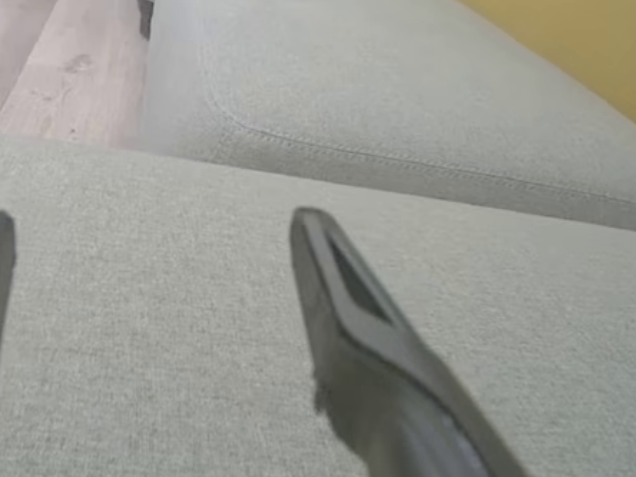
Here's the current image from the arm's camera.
Quick one: depth of pixel column 510, row 354? In inches, please. Roughly 13.6 inches.
Depth to pixel column 595, row 70, please. In inches, please. Roughly 42.7 inches.
Tell me how far it is between pixel column 108, row 334 and pixel column 217, row 242. In inches, please. Roughly 3.8 inches.
What's the camera depth reading for pixel column 370, row 153? In inches, please. Roughly 25.7 inches.
distance from camera to pixel column 139, row 195? In inches, please. Roughly 14.8 inches.
